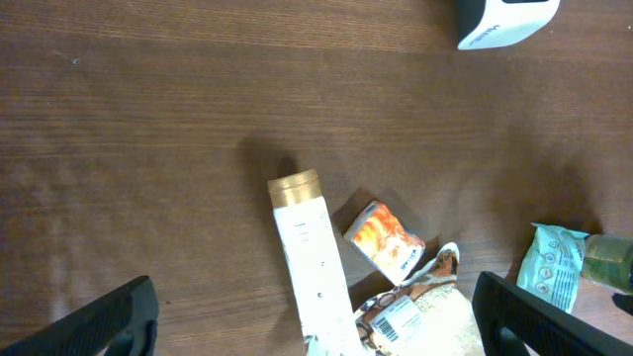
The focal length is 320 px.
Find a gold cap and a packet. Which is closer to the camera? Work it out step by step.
Gold cap: at (295, 188), depth ≈ 28.4 cm
Packet: at (392, 247), depth ≈ 32.5 cm
Compare the depths: 28.4 < 32.5
Answer: gold cap
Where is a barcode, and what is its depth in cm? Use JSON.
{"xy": [386, 327], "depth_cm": 32.0}
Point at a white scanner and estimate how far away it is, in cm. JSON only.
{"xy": [497, 23], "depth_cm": 31.6}
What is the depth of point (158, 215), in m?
0.30
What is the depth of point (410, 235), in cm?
33.6
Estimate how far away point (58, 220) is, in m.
0.28
